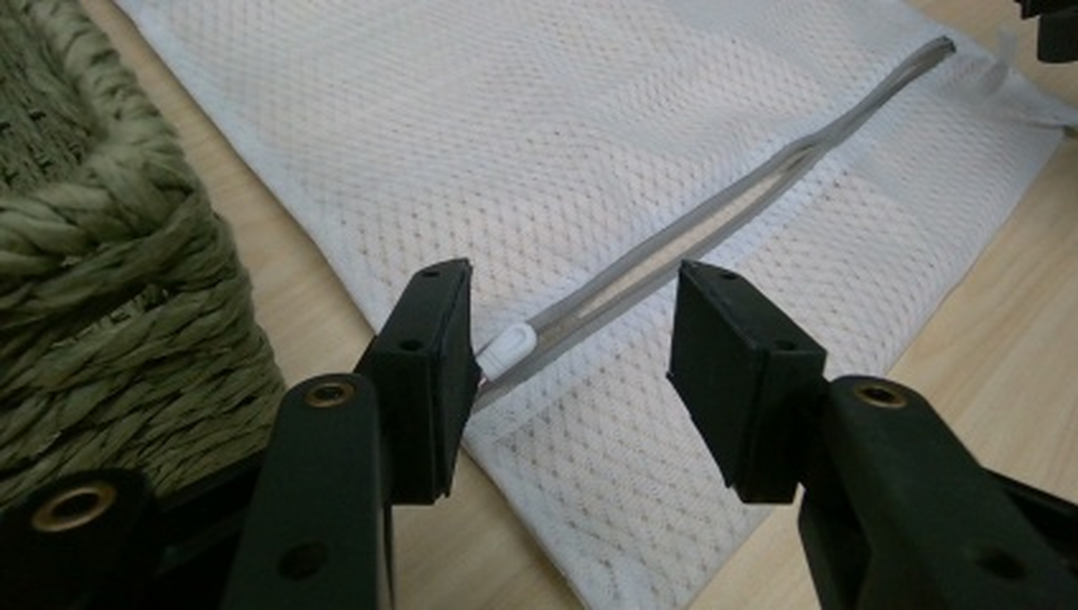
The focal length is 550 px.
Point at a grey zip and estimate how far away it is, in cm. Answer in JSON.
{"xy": [568, 324], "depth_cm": 18.6}
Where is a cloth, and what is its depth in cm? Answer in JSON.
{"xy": [504, 133], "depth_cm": 23.3}
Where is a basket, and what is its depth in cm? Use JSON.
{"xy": [141, 374], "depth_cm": 6.8}
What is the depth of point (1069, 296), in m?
0.23
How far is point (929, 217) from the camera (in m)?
0.24
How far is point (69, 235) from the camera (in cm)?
4.9
